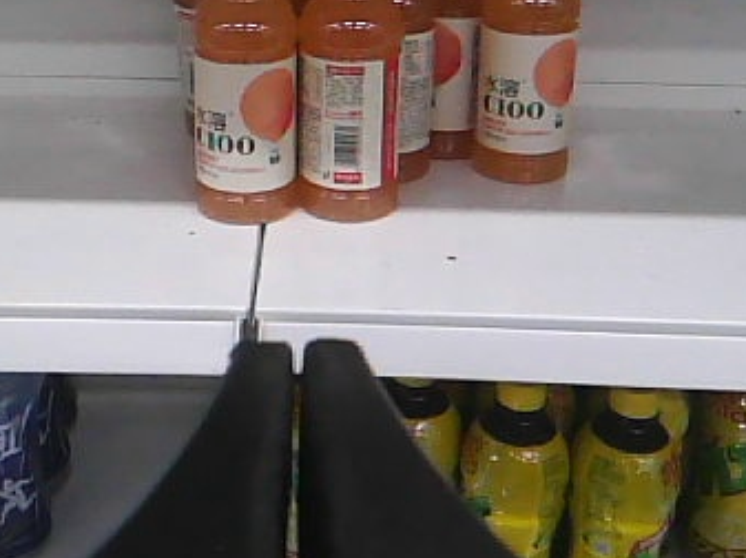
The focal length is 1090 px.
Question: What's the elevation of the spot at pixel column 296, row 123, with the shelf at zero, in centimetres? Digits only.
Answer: 5.9

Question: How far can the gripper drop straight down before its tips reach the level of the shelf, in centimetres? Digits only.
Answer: 22.8

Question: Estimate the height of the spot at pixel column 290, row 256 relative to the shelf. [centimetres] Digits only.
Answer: 0.0

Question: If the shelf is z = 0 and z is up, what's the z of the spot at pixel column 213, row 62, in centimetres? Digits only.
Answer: 10.2

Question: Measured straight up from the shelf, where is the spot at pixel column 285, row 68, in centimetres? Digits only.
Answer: 9.8

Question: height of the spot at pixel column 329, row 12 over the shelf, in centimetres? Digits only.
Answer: 12.9

